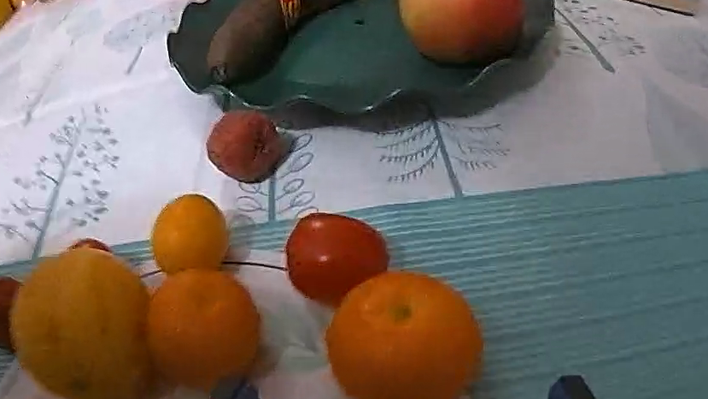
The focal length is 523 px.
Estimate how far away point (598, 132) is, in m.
0.247
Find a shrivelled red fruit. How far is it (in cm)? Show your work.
Location: (243, 145)
Opposite edges: (223, 173), (268, 118)
Apparent size = √((268 − 223)² + (173 − 118)²) = 71 px
Real size ≈ 3.2 cm
Depth = focal length × real size ÷ apparent size = 523 × 3.2 ÷ 71 = 23.6 cm
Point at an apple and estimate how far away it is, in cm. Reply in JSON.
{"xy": [461, 3], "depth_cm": 24.3}
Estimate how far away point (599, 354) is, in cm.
17.2
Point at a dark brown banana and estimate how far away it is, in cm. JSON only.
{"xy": [273, 16], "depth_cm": 28.7}
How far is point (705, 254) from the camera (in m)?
0.196
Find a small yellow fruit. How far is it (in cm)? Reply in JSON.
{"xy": [189, 232], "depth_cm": 18.3}
